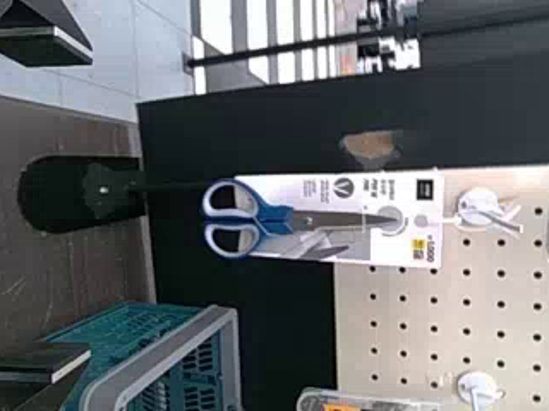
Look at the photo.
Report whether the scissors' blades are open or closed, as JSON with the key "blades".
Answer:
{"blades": "closed"}
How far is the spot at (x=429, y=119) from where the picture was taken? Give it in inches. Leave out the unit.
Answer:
15.1
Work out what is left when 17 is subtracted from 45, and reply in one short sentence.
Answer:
Subtracting 17 from 45 leaves 28.
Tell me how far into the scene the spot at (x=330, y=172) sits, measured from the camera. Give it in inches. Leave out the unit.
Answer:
16.6
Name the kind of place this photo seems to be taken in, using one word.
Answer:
Store
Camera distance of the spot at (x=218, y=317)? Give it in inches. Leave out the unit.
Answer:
15.8
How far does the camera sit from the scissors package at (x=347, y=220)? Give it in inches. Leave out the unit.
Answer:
11.9
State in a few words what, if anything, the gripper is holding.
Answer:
Nothing
